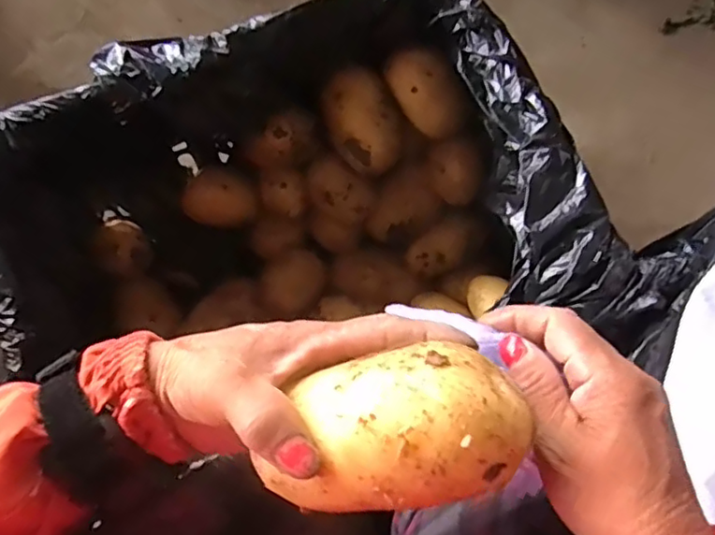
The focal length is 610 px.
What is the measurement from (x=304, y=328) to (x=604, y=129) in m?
0.76

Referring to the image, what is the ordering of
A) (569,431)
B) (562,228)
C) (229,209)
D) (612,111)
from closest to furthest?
(569,431) < (562,228) < (229,209) < (612,111)

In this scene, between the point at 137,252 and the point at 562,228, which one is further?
the point at 137,252

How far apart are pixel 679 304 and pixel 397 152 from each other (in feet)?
1.01

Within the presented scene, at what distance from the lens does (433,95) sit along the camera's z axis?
609 millimetres

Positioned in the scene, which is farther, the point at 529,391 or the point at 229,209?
the point at 229,209

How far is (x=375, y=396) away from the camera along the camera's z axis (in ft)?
0.72

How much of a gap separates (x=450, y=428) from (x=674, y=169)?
2.639ft

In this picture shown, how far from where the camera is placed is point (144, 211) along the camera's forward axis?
2.342ft

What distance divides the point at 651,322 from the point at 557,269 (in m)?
0.08

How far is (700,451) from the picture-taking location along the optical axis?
41.2cm

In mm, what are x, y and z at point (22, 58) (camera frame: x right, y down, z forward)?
(-507, -317, 921)

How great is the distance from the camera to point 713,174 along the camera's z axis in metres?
0.86

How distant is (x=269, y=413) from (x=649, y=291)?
366 mm

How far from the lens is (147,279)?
0.73m

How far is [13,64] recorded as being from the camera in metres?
0.92

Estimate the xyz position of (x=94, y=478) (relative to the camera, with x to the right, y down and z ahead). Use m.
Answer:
(-0.116, 0.093, 0.269)

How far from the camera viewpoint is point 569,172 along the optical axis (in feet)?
1.68

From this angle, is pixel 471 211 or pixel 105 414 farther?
pixel 471 211

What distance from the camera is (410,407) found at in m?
0.21

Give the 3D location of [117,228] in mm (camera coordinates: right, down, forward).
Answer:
(-275, -45, 696)

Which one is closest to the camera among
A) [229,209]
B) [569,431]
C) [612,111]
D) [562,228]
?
[569,431]

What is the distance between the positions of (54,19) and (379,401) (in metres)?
0.97
